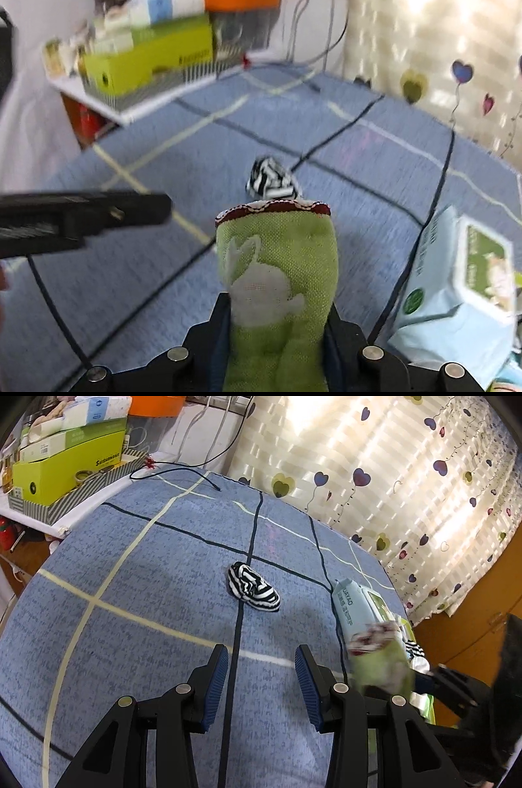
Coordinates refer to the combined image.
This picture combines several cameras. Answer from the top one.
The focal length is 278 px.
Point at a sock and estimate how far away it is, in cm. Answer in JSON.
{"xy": [270, 181], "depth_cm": 27.1}
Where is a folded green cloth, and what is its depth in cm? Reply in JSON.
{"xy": [277, 296], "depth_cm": 9.9}
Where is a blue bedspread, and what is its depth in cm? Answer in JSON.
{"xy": [137, 283], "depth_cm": 21.9}
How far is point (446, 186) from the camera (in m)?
0.326
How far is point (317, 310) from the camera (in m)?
0.095
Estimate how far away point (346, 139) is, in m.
0.368
